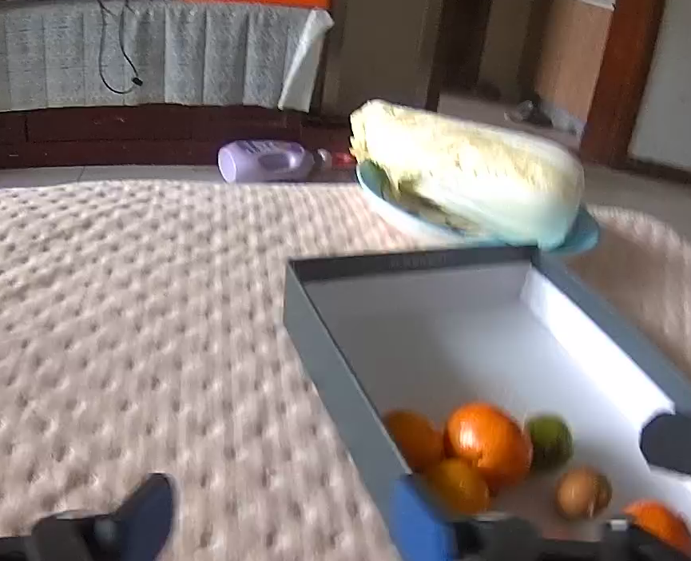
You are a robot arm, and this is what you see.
closer: pixel 433,395 or pixel 655,146: pixel 433,395
depth of pixel 312,1 (inches): 61.2
further back: pixel 47,0 or pixel 48,412: pixel 47,0
distance from camera to pixel 463,277 (inches): 14.4
viewer distance to pixel 493,372 (inches): 12.7
pixel 48,412 ↔ pixel 655,146 distance (inches): 114.0
